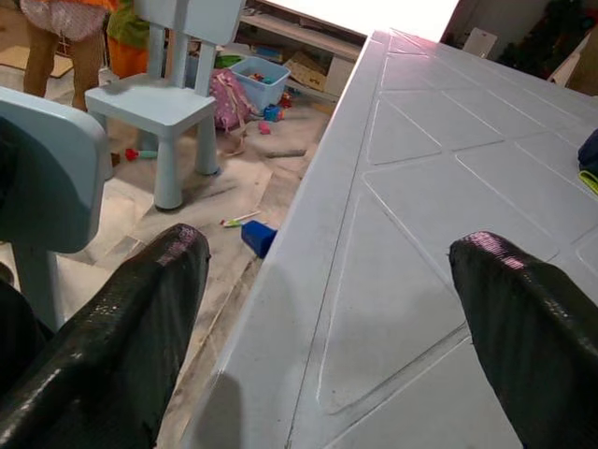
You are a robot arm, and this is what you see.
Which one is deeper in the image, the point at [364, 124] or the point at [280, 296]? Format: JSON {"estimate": "point at [364, 124]"}
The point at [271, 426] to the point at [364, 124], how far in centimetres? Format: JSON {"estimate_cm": 25.9}
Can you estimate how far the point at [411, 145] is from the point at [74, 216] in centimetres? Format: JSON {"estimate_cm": 34.8}
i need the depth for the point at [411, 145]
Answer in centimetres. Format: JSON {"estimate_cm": 30.9}
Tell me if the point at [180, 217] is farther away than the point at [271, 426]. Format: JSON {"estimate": true}
